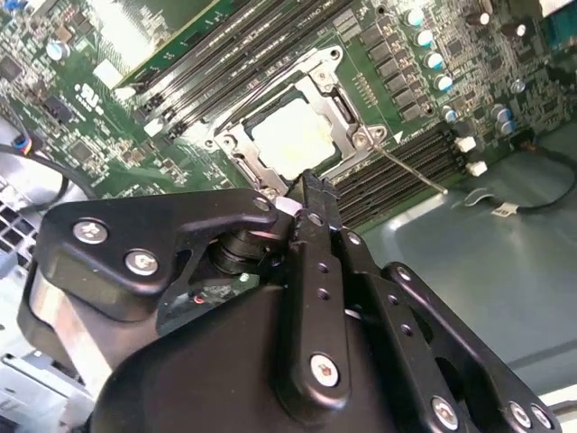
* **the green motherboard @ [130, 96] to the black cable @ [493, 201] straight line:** 9 inches
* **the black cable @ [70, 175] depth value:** 9 inches
